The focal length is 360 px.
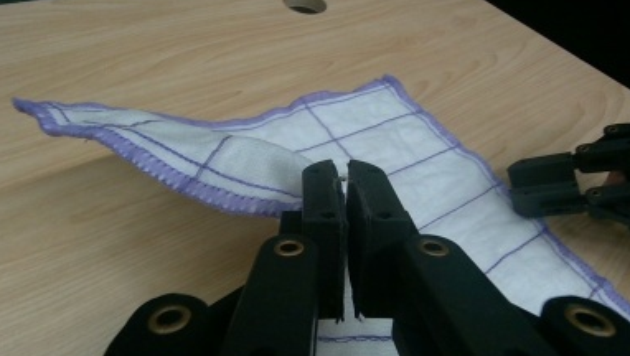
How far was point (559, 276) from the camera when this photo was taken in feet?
0.761

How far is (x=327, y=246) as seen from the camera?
80 millimetres

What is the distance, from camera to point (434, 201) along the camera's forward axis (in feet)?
0.802

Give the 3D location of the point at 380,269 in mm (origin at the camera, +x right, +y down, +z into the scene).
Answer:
(14, 20, 80)

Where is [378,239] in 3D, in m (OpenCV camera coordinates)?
(0.014, 0.013, 0.078)

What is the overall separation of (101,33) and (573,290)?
409 millimetres

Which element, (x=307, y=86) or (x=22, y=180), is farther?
(x=307, y=86)

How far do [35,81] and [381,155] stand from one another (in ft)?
0.867

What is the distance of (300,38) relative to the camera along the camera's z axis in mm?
354

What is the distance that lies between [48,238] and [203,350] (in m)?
0.189

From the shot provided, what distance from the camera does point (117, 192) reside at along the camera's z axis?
217mm

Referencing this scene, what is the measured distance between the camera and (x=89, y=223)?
0.201 metres

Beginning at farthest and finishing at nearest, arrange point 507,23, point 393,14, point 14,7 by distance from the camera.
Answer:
point 507,23
point 393,14
point 14,7

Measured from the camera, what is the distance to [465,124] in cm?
31.5

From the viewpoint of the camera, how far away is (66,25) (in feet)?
1.009

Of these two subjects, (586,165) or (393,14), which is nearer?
(586,165)

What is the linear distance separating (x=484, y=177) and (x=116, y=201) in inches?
10.16

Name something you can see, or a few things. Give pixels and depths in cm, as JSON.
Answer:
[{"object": "cloth", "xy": [386, 139], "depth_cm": 27.6}]
